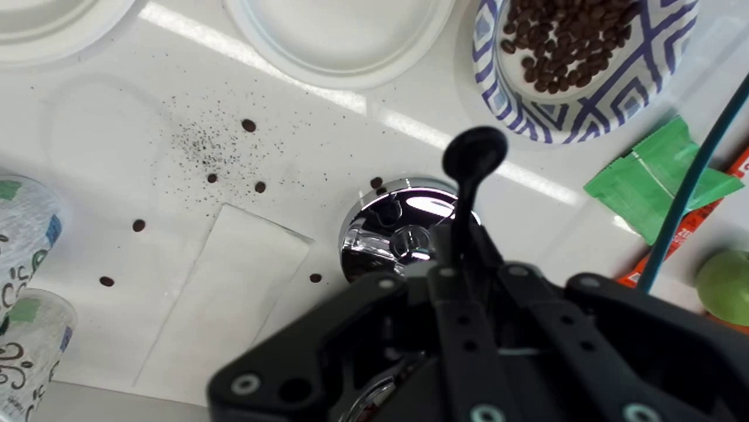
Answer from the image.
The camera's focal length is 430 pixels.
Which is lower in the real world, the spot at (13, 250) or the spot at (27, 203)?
the spot at (27, 203)
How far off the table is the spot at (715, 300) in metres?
0.040 metres
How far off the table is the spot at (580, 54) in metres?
0.000 metres
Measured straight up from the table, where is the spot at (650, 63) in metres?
0.025 metres
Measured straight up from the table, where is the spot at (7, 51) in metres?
0.018 metres
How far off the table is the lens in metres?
0.316 metres
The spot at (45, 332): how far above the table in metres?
0.039 metres
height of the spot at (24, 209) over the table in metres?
0.035 metres
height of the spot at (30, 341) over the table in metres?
0.054 metres
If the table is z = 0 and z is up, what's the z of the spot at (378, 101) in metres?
0.000 metres
